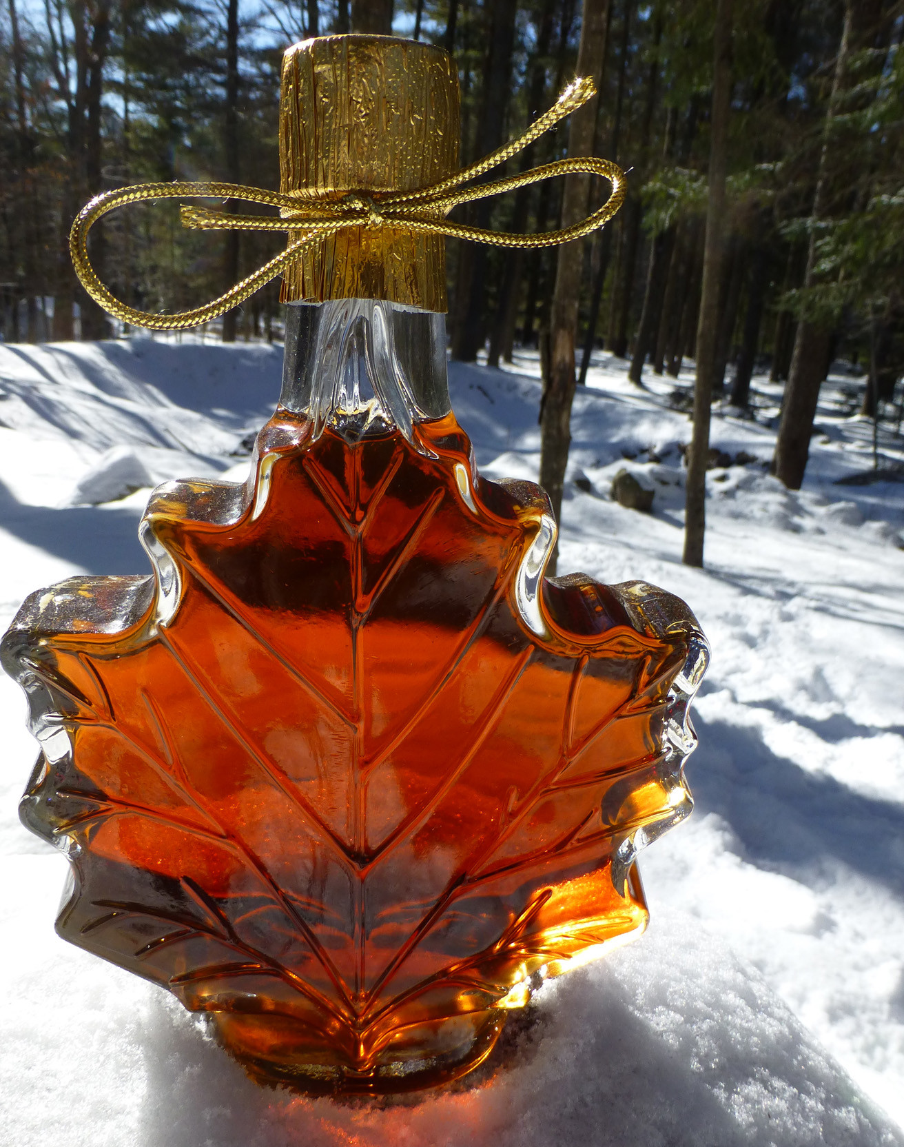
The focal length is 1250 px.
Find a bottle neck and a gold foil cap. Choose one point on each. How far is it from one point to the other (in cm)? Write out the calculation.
Bottle neck: at (364, 366), depth ≈ 19.4 cm
Gold foil cap: at (367, 155), depth ≈ 18.4 cm
Gap across the image ≈ 2.9 cm
Depth gap = 19.4 - 18.4 = 1.0 cm
Distance = sqrt(gap across the image^2 + depth gap^2) = sqrt(2.9^2 + 1.0^2) = 3.1 cm
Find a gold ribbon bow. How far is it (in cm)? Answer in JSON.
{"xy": [344, 216], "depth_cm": 18.6}
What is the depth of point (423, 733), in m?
0.202
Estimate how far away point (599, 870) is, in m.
0.213
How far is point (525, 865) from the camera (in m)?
0.210
